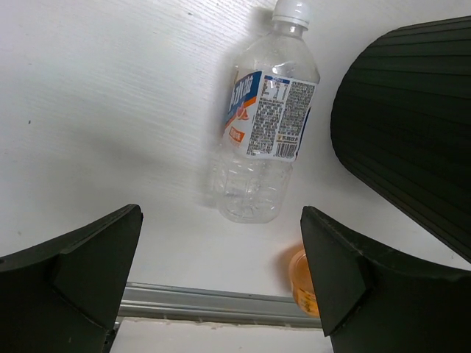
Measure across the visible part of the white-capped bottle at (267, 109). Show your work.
Real size ≈ 6.6 cm
Edge pixels: (230, 102), (306, 117)
Apparent size = sqrt((306 - 230)^2 + (117 - 102)^2) = 77 px
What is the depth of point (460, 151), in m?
0.19
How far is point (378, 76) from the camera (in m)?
0.27
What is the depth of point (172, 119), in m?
0.28
